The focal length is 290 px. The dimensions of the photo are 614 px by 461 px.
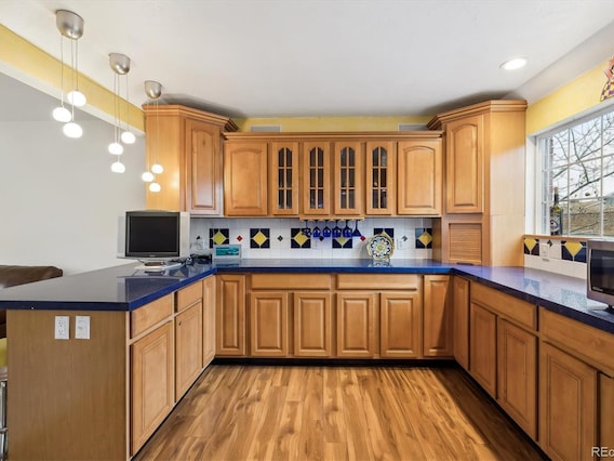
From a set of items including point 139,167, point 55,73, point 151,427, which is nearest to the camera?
point 151,427

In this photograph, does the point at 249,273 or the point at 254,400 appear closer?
the point at 254,400

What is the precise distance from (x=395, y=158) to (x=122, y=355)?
2611 mm

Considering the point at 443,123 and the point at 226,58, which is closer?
the point at 226,58

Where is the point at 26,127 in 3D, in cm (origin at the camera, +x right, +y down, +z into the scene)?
(-308, -114, 329)

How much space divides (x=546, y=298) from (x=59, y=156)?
4459 mm

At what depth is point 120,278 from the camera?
6.44 feet

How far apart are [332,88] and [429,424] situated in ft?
8.45

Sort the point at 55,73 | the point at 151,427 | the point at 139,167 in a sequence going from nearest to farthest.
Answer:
the point at 151,427 < the point at 55,73 < the point at 139,167

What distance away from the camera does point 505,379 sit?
1784 mm

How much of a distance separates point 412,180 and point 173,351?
8.08ft

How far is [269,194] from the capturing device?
2929mm

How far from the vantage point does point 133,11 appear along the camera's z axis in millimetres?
1579

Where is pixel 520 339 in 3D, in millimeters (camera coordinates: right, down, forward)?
(1230, 625, 1631)

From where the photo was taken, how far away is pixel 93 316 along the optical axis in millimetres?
1435

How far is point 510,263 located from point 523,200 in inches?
22.4

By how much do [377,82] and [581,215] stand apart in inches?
72.4

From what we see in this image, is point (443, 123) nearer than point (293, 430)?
No

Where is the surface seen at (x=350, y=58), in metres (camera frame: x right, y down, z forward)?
(0.31, -1.19, 2.01)

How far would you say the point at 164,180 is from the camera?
107 inches

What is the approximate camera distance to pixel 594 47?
173 centimetres

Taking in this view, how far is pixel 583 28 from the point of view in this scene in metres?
1.64

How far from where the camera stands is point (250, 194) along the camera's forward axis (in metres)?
2.93
